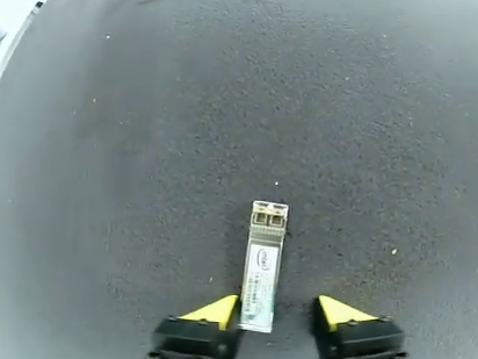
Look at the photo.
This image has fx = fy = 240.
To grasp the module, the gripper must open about 0.013 m.
